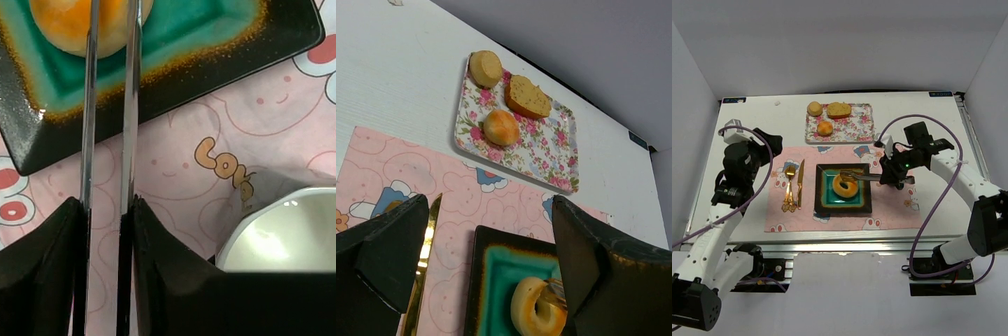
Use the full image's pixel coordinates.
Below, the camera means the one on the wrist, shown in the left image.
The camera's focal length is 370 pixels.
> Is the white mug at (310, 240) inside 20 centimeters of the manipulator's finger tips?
Yes.
